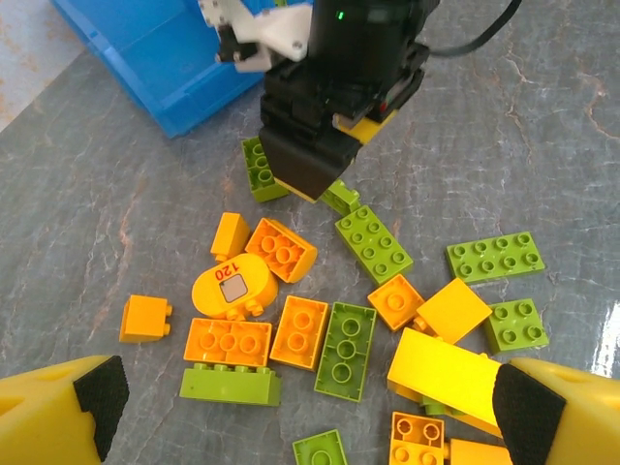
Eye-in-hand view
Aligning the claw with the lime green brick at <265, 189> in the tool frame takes 0.041 m left and 0.042 m down.
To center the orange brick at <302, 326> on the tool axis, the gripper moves 0.006 m left and 0.115 m down.
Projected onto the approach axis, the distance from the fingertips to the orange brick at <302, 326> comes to 0.157 m.
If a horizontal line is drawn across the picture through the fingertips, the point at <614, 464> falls below it.
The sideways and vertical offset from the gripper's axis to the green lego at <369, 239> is 0.047 m right and 0.065 m down.
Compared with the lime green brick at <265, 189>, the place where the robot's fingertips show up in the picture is lower.
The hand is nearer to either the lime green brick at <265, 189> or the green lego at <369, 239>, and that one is the green lego.
